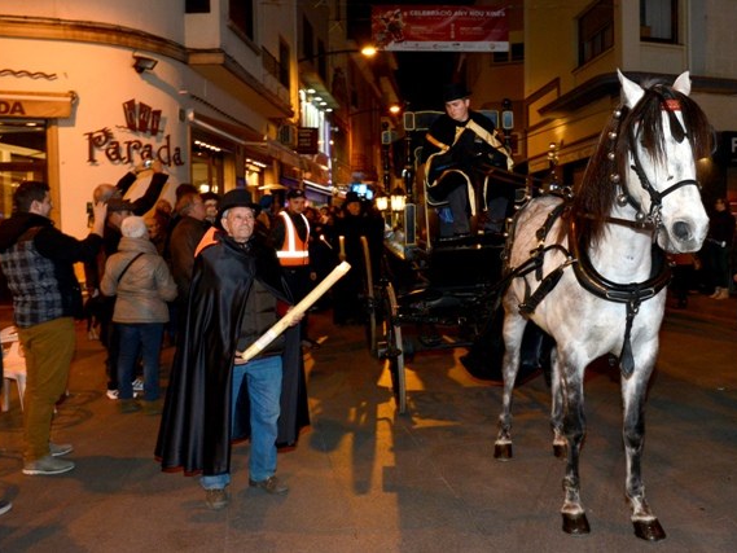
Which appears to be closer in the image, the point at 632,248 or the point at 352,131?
the point at 632,248

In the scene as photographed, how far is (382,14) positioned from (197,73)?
5329 mm

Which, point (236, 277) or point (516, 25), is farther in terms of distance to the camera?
point (516, 25)

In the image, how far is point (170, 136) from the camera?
1438 cm

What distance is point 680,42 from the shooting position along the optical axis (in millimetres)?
17442

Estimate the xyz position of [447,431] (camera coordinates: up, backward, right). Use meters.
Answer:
(-1.33, -6.31, 0.67)

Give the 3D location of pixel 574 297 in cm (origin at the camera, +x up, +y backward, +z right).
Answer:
(-12, -433, 121)

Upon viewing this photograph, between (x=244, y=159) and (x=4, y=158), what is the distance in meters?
7.58

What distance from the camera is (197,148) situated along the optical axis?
54.8ft

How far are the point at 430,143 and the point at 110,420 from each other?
3.99m

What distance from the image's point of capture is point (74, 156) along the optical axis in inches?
506

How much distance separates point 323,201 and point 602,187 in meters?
31.4

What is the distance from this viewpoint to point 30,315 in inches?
211

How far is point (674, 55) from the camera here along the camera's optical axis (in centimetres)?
1737

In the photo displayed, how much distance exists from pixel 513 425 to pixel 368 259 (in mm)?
2883

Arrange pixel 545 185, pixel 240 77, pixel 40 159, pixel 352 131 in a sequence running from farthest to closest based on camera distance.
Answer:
pixel 352 131, pixel 240 77, pixel 40 159, pixel 545 185

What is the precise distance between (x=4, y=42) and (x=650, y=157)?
11.9 metres

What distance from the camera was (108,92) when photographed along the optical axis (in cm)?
1316

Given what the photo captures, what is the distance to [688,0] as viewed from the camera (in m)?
17.3

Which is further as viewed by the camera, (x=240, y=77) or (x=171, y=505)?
(x=240, y=77)

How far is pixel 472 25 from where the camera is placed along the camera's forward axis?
18896 millimetres

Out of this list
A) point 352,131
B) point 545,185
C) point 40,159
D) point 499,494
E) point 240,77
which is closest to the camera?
point 499,494

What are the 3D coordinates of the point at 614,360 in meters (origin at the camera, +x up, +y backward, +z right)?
(-0.53, -4.67, 1.56)
